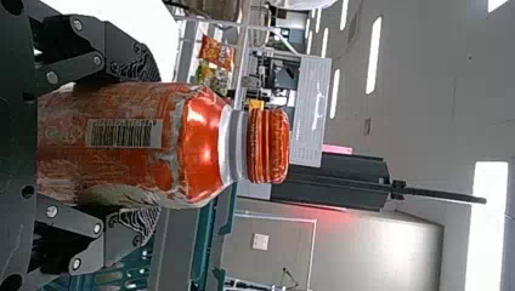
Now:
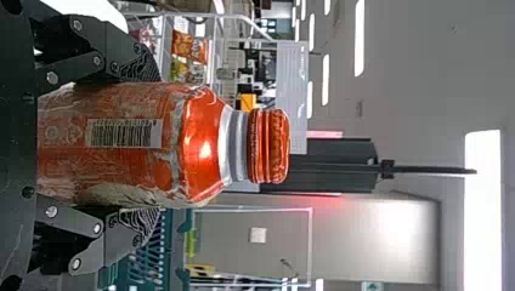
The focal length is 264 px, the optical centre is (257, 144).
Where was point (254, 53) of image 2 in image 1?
[266, 61]
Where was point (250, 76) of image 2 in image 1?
[260, 83]
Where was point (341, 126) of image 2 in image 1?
[351, 142]
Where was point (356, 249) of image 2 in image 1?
[357, 265]
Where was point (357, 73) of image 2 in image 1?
[369, 91]
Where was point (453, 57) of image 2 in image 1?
[469, 86]
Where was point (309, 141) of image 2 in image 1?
[322, 155]
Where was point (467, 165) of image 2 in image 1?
[475, 193]
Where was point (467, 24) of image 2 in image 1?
[485, 56]
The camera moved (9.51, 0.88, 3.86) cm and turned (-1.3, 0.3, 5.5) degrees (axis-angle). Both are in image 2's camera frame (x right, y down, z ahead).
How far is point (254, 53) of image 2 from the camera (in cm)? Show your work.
Match in image 1: (266, 61)
Lens distortion: small
Without the rotation = (266, 61) rotated by (1.3, -0.3, -5.5) degrees = (256, 54)
Shift in x = 256 - 254 = 2 px, too small to triangulate
Depth by eye ≈ 879.5 cm
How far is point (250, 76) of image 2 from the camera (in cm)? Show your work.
Match in image 1: (260, 83)
Lens distortion: small
Without the rotation = (260, 83) rotated by (1.3, -0.3, -5.5) degrees = (252, 77)
Shift in x = 252 - 250 = 2 px, too small to triangulate
Depth by eye ≈ 858.5 cm
